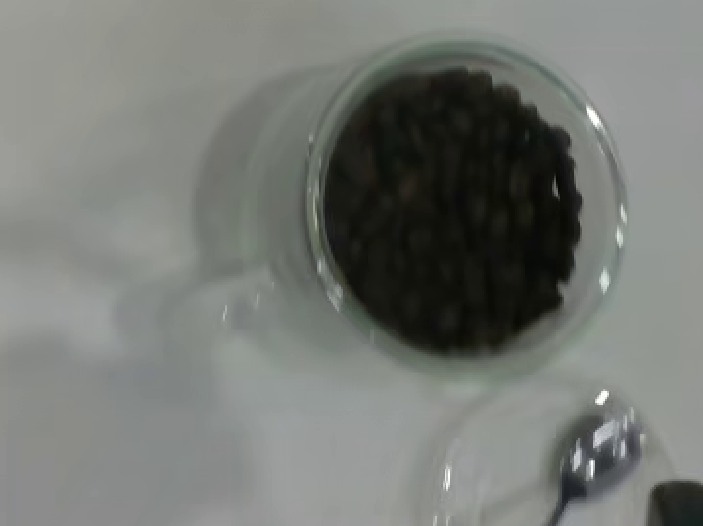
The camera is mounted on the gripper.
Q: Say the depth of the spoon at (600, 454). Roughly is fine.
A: Around 40 cm.
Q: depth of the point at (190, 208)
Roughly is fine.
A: 36 cm, roughly.
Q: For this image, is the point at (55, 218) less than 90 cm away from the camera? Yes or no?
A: Yes
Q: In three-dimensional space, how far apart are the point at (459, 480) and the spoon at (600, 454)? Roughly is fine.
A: Close to 5 cm.
